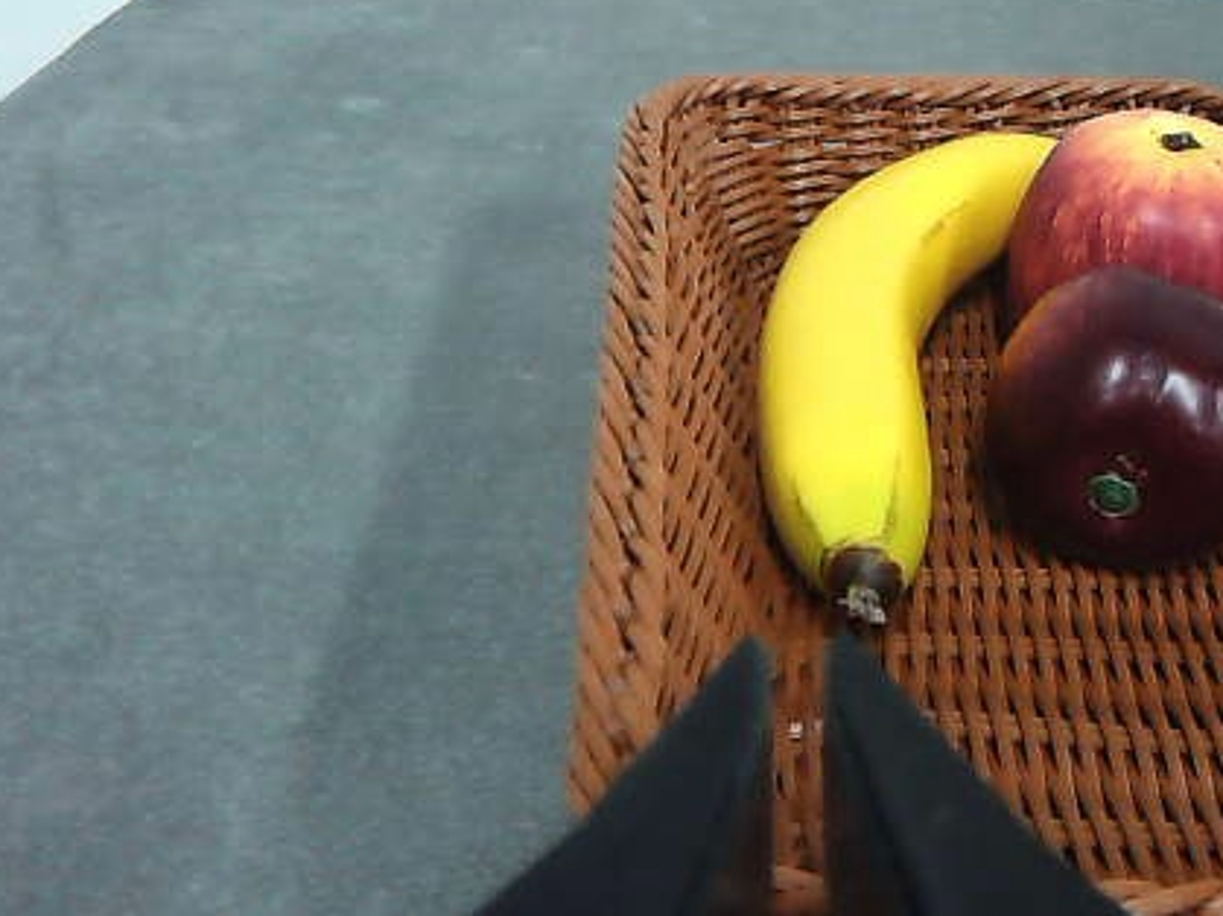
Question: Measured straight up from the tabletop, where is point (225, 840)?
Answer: 0.0 inches

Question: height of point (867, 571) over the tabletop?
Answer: 1.6 inches

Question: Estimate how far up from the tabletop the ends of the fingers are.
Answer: 4.6 inches

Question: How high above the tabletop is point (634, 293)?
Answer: 2.4 inches

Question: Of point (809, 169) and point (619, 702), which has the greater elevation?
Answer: point (619, 702)

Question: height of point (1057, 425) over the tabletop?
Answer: 1.9 inches

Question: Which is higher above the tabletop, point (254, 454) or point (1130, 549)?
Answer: point (1130, 549)

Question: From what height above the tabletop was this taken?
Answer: 8.2 inches

